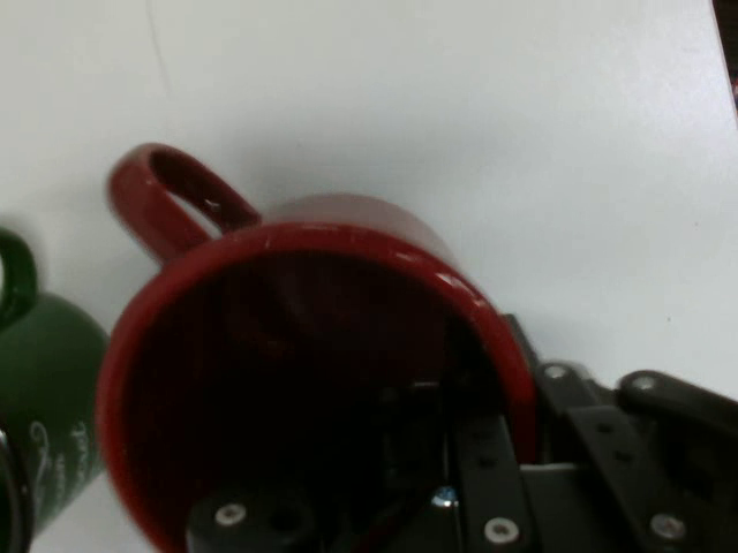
Out of the point at column 581, row 497 and the red mug at pixel column 310, row 334, which is closer in? If it isn't there, say 'None'. the point at column 581, row 497
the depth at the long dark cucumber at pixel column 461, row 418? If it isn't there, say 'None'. None
Point to a green mug, then give the depth in cm. If it isn't there, say 'None'. column 46, row 402, 19.3 centimeters
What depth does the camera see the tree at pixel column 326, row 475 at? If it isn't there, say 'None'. None
